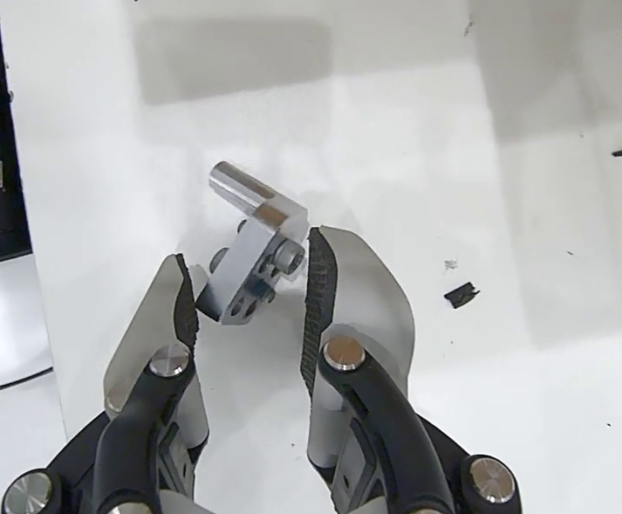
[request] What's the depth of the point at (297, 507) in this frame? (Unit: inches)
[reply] 5.6 in.
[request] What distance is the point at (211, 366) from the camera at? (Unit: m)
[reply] 0.141 m.
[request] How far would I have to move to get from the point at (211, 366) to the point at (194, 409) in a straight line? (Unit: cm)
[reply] 5.7 cm.
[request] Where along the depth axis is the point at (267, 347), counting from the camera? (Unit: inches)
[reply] 5.6 in.
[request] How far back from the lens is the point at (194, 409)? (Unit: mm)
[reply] 85 mm.
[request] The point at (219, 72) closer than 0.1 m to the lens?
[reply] No.
